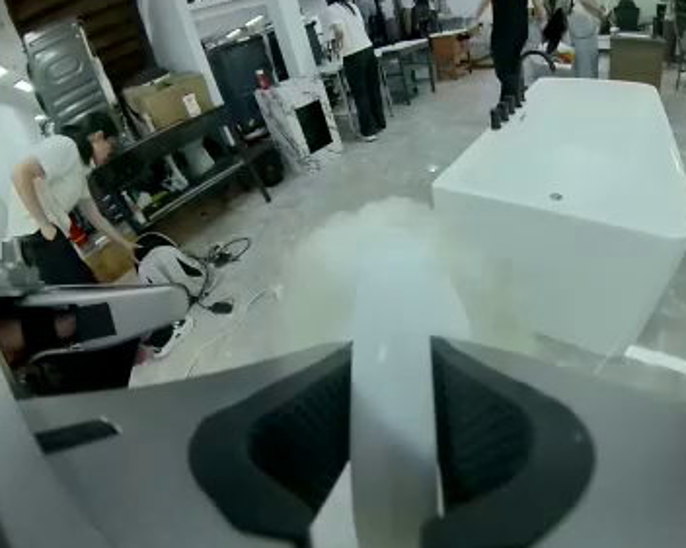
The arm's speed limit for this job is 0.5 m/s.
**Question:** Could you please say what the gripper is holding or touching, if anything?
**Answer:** No object can be clearly seen being held or touched by the gripper.

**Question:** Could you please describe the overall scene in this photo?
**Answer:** The photo shows a busy indoor workspace with a pale, shiny floor and several people standing or bending near tables and equipment. A large white bathtub is on the right, and a dark table with a cardboard box on it is on the left. Cables lie on the floor, and grey and black parts of the device fill the foreground.

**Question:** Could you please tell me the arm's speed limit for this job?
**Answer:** The arm's speed limit is 0.5 m/s.

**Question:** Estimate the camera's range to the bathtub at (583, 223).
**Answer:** ~57 centimeters

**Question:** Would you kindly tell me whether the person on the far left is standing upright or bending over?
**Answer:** The person on the far left is bending over.

